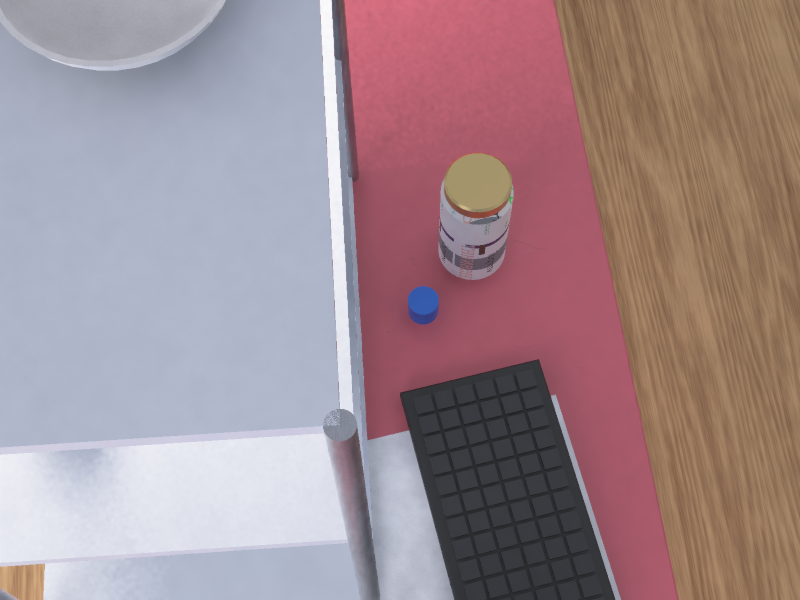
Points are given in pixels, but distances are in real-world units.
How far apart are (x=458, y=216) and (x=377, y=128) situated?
0.22 meters

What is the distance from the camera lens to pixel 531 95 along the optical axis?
1259 mm

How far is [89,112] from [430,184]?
68.7 cm

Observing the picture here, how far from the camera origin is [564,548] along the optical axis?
1.06 metres

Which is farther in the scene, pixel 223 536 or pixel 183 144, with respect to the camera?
pixel 223 536

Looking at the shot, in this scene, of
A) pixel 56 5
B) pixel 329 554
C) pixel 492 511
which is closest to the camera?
pixel 56 5

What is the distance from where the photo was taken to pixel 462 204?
3.452 feet

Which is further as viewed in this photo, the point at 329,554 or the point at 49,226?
the point at 329,554

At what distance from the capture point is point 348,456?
0.51 metres

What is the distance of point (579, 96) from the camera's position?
2.15 meters

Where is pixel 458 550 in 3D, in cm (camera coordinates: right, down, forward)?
(5.0, 21.2, 105.7)

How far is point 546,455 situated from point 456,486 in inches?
3.28

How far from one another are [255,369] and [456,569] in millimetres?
595

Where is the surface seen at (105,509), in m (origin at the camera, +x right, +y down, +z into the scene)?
(-0.161, 0.114, 0.681)

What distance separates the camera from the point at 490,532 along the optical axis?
1.06 m

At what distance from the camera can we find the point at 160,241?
52.7cm

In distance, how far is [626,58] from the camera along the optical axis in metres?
2.18

